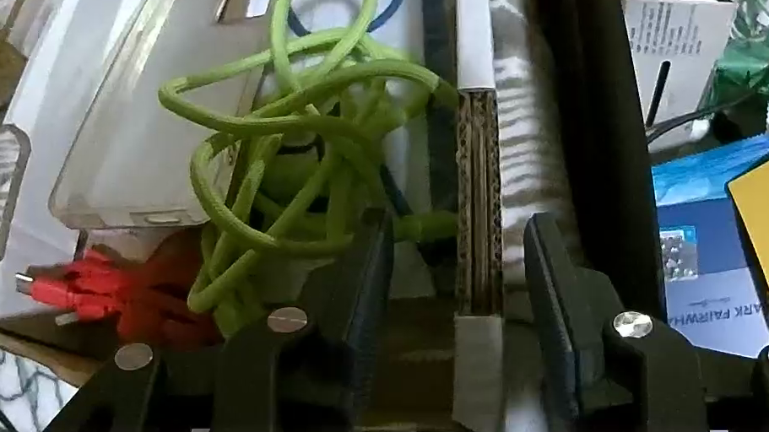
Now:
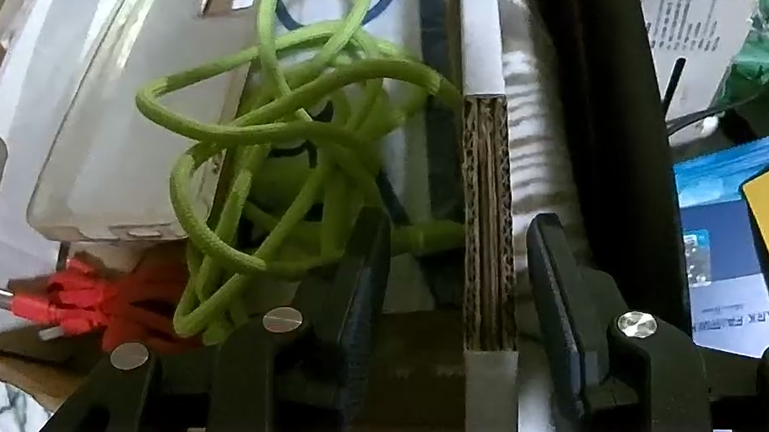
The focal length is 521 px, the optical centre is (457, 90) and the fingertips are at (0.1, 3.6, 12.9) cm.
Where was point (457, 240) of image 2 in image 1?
[453, 227]
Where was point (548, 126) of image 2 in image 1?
[542, 127]
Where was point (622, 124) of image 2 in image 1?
[611, 125]
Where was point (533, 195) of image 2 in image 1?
[526, 189]
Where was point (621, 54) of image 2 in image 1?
[609, 58]
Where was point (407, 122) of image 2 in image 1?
[409, 122]
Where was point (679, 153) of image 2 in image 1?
[669, 154]
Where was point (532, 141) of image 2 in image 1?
[525, 140]
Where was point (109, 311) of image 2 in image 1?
[125, 297]
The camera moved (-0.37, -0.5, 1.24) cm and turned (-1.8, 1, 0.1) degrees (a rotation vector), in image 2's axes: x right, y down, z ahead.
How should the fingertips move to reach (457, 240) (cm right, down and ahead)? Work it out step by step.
In image 1: (453, 227)
Lens distortion: small
Without the rotation = (453, 227) rotated by (1.8, -1, -0.1) degrees = (444, 210)
Disparity in y = 210 − 240 = -30 px
Pixels from centre = 210 − 90 = 120 px
Depth = (focal length × move down − pixels from centre × move ahead) ÷ disparity = (521 × (-0.5) − 120 × 1.24) ÷ (-30) = (-260.5 − 148.8) ÷ (-30) = -409.3 ÷ (-30) = 13.6 cm
Right of the camera = (x − centre x) × depth ÷ focal length = (457 − 457) × 13.6 ÷ 521 = 0.0 cm
Down from the camera = (y − centre y) × depth ÷ focal length = (240 − 90) × 13.6 ÷ 521 = 3.9 cm
From the fingertips = (right, down, depth) − fingertips = (0.0, 3.9, 13.6) − (0.1, 3.6, 12.9) = (-0.1, 0.3, 0.7) cm
Would the fingertips close on that exact spot? maybe
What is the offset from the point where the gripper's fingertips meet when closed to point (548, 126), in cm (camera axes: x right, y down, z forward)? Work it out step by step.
In image 1: (542, 127)
Lens distortion: small
Without the rotation = (542, 127) rotated by (1.8, -1, -0.1) degrees = (533, 110)
Disparity in y = 110 − 126 = -16 px
Pixels from centre = 110 − 90 = 20 px
Depth = (focal length × move down − pixels from centre × move ahead) ÷ disparity = (521 × (-0.5) − 20 × 1.24) ÷ (-16) = (-260.5 − 24.8) ÷ (-16) = -285.3 ÷ (-16) = 17.8 cm
Right of the camera = (x − centre x) × depth ÷ focal length = (548 − 457) × 17.8 ÷ 521 = 3.1 cm
Down from the camera = (y − centre y) × depth ÷ focal length = (126 − 90) × 17.8 ÷ 521 = 1.2 cm
From the fingertips = (right, down, depth) − fingertips = (3.1, 1.2, 17.8) − (0.1, 3.6, 12.9) = (3.0, -2.4, 4.9) cm
Would the fingertips close on that exact spot? no
